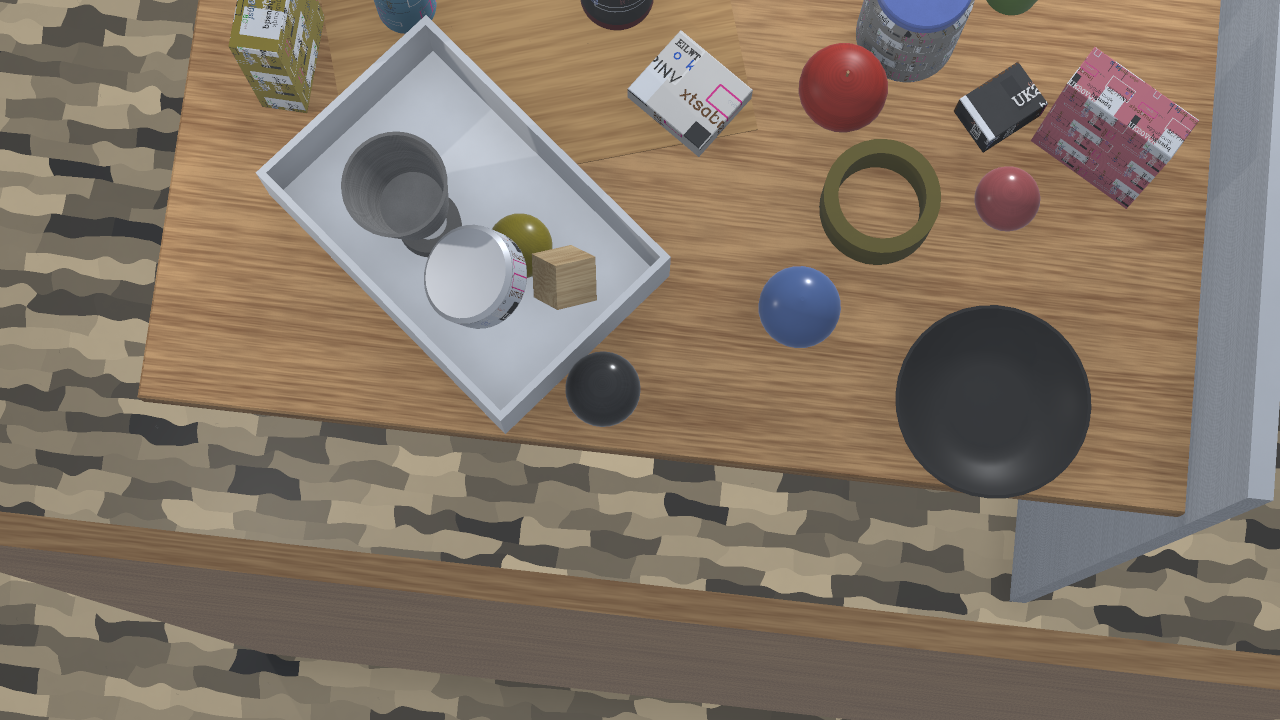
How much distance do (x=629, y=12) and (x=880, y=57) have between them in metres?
0.223

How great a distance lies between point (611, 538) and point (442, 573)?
1.523m

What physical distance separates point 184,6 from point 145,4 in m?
0.052

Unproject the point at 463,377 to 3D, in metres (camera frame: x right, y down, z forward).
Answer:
(-0.148, 0.015, 1.892)

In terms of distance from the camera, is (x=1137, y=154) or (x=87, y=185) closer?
(x=1137, y=154)

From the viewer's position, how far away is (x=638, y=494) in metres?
2.873

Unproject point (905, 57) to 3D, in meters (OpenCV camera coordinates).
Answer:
(0.228, -0.260, 1.945)

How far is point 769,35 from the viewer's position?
202.6 centimetres

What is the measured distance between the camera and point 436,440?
288.5 centimetres

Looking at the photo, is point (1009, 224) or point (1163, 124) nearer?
point (1163, 124)

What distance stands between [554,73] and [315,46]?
0.698ft

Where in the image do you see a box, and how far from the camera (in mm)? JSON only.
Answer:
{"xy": [689, 93], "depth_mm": 1986}

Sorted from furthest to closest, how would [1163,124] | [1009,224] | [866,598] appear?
[866,598]
[1009,224]
[1163,124]

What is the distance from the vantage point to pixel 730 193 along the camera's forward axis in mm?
2000

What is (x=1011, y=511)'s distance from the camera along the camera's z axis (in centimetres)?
287.1

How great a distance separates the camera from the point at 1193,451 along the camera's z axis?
1.945 meters

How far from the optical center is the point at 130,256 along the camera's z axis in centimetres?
292.6

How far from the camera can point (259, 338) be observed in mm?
1976
